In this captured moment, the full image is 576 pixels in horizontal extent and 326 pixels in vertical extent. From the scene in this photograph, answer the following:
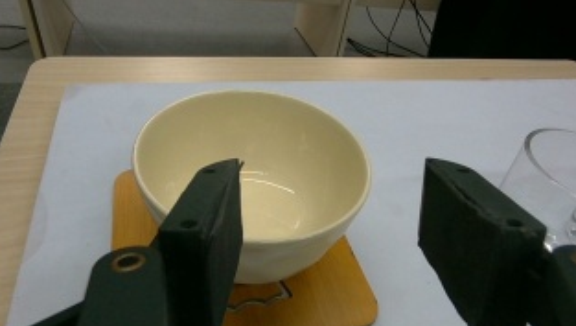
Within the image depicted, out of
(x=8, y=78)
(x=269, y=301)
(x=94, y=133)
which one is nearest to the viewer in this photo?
(x=269, y=301)

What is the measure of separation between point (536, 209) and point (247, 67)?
0.34 m

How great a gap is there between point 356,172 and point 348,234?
0.06m

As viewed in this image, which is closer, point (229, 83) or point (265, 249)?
point (265, 249)

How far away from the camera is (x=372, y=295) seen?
0.741ft

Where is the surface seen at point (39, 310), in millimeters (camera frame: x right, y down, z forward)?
(-123, 73, 199)

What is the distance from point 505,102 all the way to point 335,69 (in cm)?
20.1

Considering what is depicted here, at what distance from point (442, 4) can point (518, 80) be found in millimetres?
1138

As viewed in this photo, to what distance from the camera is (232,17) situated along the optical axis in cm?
231.1

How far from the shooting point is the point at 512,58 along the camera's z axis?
150.1 cm

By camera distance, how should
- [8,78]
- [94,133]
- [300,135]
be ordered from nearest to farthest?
[300,135]
[94,133]
[8,78]

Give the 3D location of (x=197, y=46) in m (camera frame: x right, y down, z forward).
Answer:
(-0.441, -0.569, 1.963)

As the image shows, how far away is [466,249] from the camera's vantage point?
0.259 feet

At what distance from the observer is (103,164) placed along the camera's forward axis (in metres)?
0.28

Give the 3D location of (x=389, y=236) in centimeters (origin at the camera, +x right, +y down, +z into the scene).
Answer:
(6.8, 5.0, 26.7)

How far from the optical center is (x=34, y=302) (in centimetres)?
20.2

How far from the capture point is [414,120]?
0.39m

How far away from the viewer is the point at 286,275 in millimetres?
194

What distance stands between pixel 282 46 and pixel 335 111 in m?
1.82

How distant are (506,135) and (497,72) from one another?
0.708 feet

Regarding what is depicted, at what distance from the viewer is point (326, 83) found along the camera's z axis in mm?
423

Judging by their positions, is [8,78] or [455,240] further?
[8,78]

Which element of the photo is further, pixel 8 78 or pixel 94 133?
pixel 8 78
